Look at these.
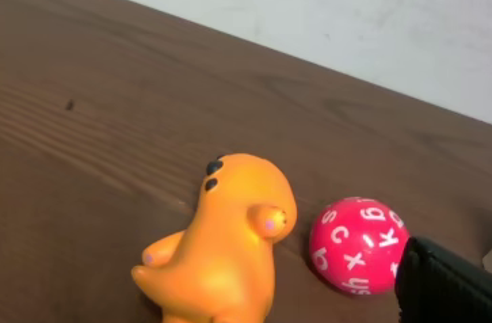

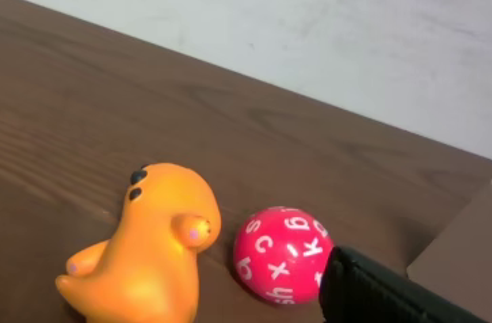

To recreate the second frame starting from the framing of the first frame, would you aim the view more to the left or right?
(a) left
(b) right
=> (b)
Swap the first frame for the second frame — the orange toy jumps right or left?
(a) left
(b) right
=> (a)
